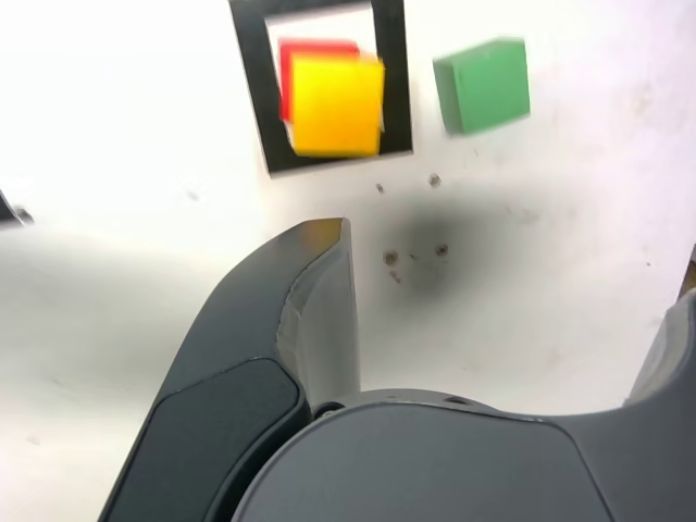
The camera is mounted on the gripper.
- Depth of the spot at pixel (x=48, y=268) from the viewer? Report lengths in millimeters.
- 297 mm
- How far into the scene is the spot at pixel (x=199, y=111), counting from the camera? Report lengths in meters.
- 0.258 m
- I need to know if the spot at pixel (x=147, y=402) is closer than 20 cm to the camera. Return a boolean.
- False
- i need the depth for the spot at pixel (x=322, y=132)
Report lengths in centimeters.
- 19.3 cm
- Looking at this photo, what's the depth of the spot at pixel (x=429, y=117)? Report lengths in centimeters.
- 27.5 cm
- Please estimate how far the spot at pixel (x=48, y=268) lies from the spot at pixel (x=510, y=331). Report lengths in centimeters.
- 36.6 cm
